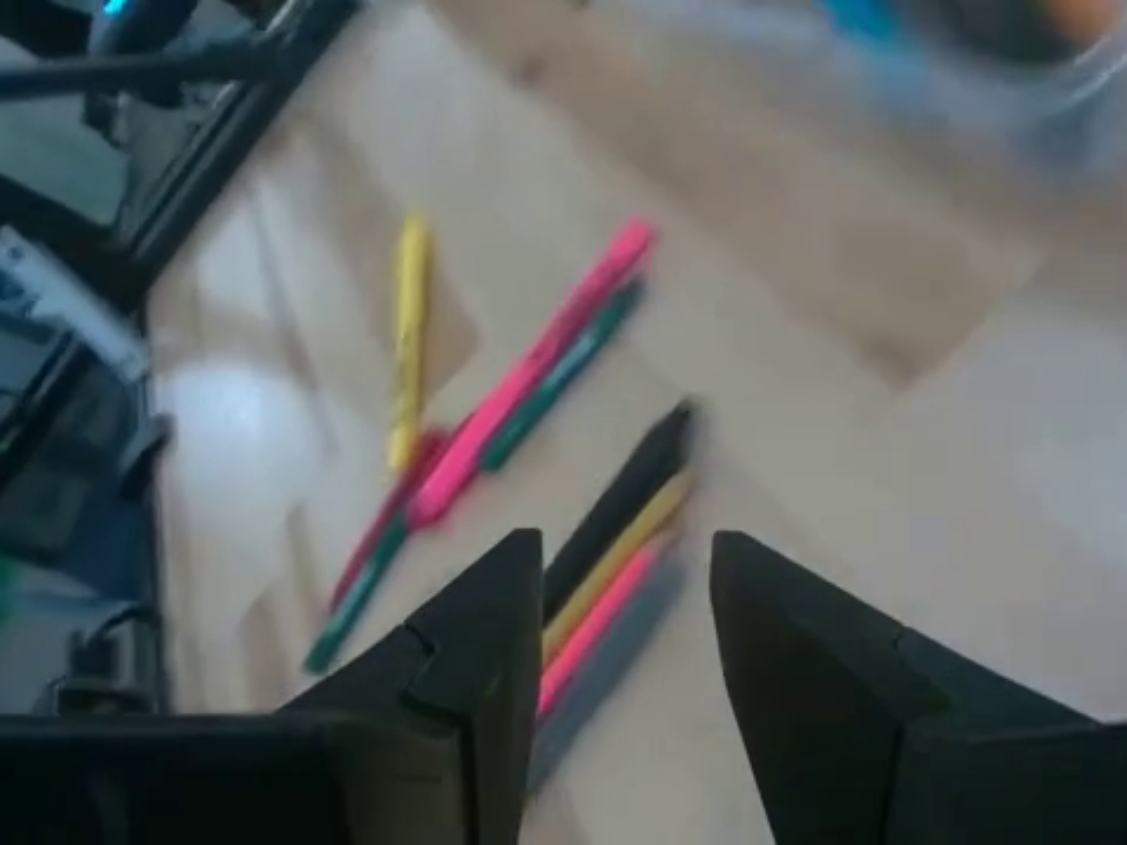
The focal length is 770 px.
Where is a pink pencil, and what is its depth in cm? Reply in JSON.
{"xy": [451, 472], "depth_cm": 28.3}
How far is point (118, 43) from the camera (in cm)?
93.3
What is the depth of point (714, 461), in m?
0.222
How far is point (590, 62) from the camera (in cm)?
34.3
